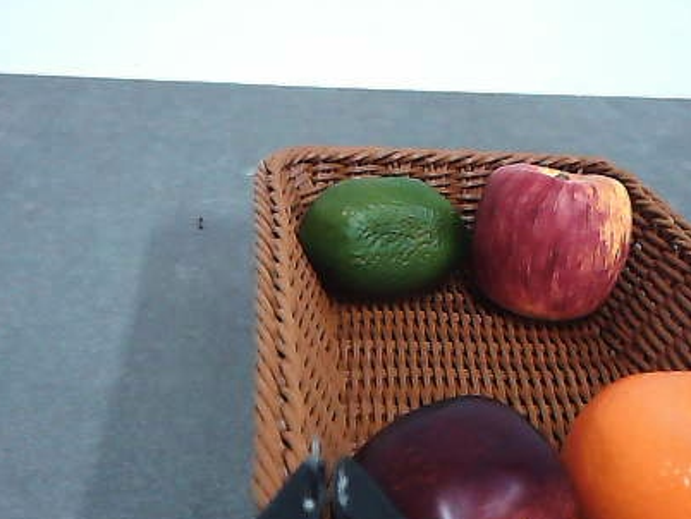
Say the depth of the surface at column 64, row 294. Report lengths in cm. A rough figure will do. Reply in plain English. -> The depth of the surface at column 64, row 294 is 39 centimeters.
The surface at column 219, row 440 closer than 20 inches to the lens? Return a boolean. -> true
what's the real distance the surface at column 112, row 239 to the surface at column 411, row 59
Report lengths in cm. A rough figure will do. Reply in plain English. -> The distance of the surface at column 112, row 239 from the surface at column 411, row 59 is about 39 centimeters.
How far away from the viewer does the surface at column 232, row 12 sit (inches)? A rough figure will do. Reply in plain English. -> The depth of the surface at column 232, row 12 is 27 inches.
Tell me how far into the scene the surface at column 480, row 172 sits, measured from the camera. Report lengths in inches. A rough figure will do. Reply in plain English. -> The surface at column 480, row 172 is at a depth of 17 inches.
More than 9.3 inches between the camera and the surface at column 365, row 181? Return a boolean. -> true
